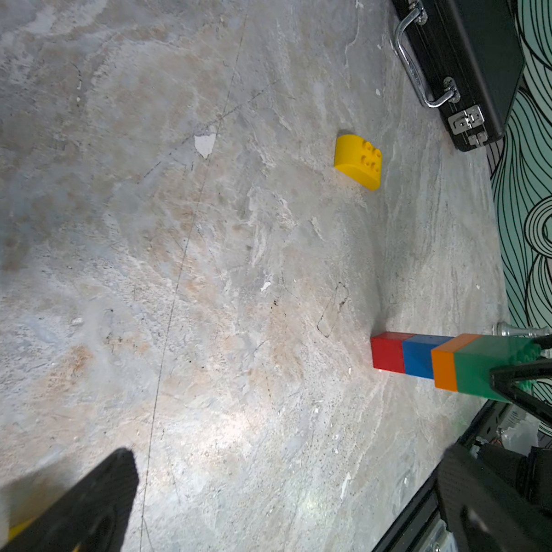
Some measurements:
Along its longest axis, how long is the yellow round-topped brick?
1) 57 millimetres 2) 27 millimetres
1

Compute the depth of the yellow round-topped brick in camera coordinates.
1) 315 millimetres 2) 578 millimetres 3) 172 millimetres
1

